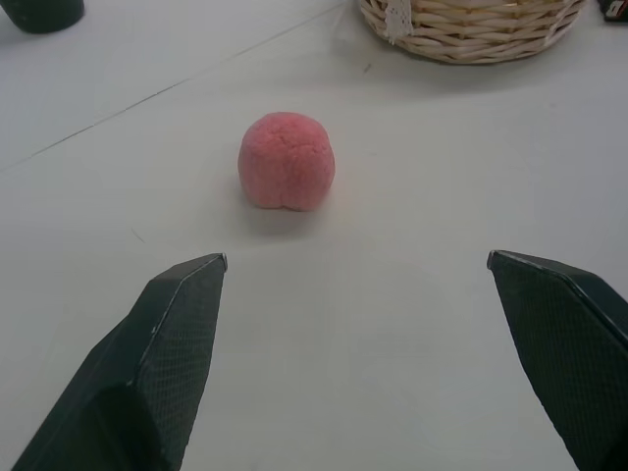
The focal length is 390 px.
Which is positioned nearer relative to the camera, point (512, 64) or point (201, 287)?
point (201, 287)

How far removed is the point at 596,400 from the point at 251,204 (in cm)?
20.0

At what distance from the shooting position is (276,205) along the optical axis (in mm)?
225

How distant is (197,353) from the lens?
78 mm

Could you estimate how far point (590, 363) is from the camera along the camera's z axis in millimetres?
65

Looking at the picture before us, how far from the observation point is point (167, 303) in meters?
0.067

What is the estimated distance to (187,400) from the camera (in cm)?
7.2

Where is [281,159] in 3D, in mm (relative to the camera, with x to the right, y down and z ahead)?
(-17, -40, 202)

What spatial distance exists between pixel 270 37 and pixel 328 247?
0.243 metres

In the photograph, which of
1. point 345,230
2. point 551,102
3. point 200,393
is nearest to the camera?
point 200,393

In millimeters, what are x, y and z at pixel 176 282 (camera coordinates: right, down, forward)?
(-26, 9, 74)

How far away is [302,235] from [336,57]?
0.620 feet

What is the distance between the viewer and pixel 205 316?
85mm

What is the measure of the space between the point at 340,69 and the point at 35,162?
0.244 m

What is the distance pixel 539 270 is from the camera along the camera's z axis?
81 mm

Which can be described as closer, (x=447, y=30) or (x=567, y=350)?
(x=567, y=350)

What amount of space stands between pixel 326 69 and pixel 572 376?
0.305 metres

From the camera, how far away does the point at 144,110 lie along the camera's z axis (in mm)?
307

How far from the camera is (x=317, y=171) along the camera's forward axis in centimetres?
20.7

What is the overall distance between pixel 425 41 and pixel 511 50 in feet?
0.213

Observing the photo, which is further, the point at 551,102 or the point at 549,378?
the point at 551,102

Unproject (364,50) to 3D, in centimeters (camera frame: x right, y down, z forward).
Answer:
(4.4, -16.1, 33.3)

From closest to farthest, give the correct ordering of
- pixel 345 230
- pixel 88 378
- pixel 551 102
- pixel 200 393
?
pixel 88 378 < pixel 200 393 < pixel 345 230 < pixel 551 102
